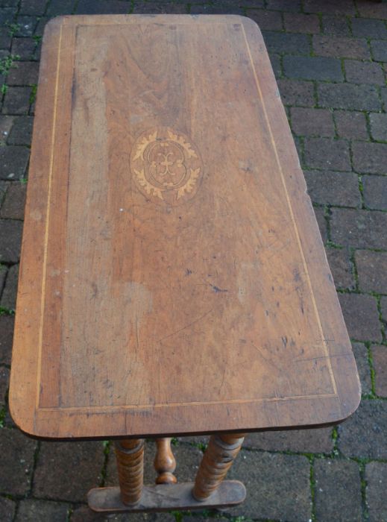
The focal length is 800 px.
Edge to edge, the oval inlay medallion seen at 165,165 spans 0.4 ft.
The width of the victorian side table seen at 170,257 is 1.6 ft.
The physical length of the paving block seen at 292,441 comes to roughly 0.6 ft.
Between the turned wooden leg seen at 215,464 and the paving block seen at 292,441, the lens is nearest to the turned wooden leg.
